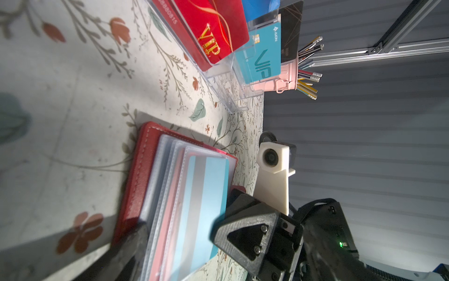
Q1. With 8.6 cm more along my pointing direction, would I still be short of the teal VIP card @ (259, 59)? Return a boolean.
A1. true

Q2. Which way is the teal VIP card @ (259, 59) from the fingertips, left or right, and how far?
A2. 4.8 cm right

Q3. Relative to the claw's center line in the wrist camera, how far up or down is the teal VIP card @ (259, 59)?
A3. 8.5 cm up

